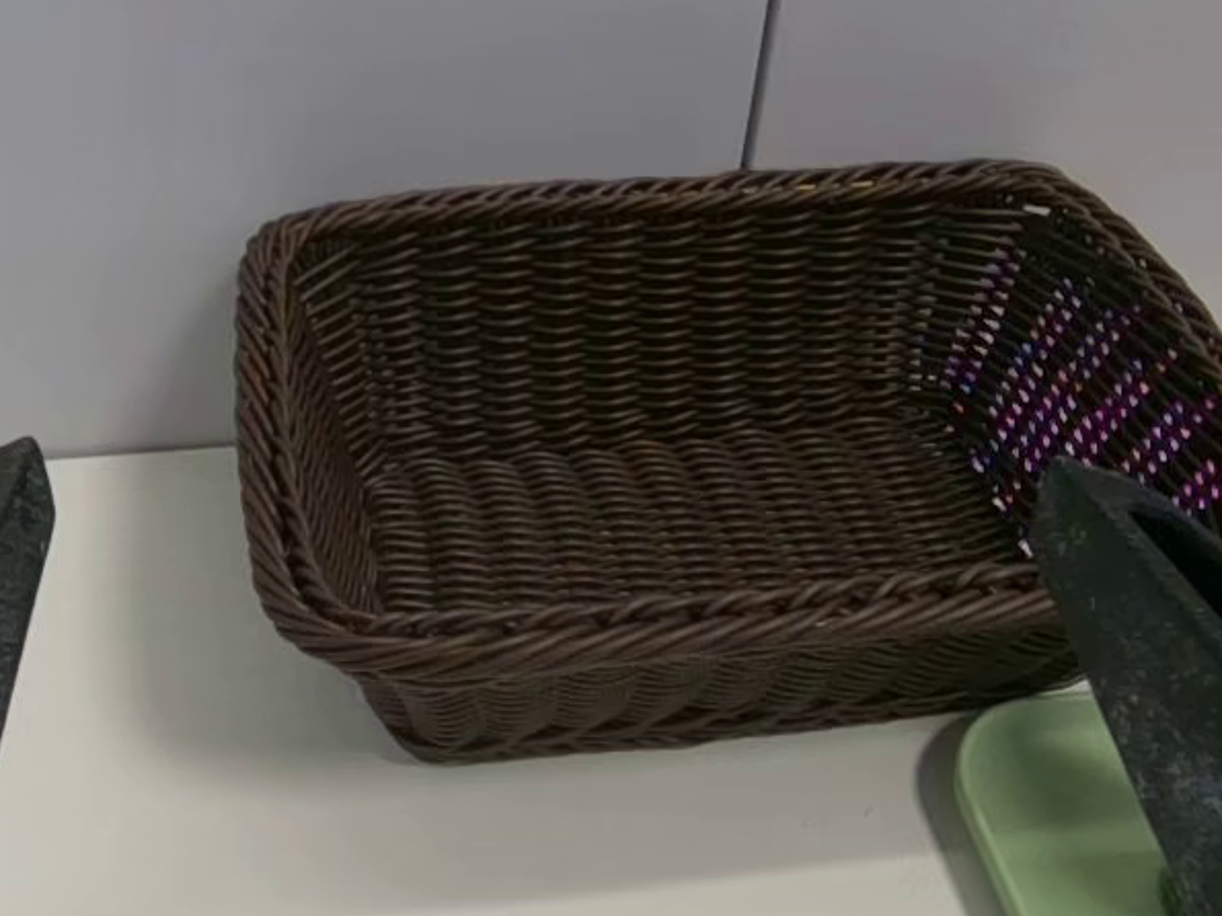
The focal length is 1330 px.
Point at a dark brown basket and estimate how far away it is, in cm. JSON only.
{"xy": [660, 415], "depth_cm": 50.6}
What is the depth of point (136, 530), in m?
0.494
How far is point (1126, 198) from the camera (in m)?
0.487
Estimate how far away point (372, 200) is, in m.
0.454
